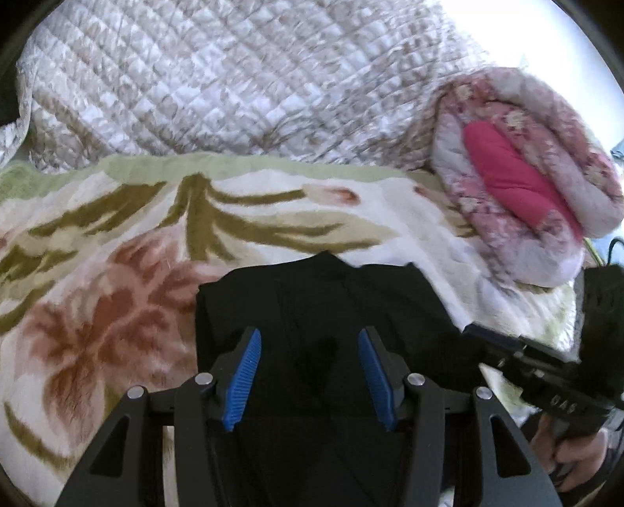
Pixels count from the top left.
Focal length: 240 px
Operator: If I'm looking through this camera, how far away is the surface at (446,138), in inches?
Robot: 17.1 in
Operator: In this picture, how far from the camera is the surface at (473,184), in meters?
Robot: 0.422 m
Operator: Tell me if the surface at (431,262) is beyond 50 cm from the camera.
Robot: no
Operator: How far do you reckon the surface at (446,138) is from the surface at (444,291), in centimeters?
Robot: 38.1 cm
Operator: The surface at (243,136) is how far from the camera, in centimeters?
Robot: 34.3 cm
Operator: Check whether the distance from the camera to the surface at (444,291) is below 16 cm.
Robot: no
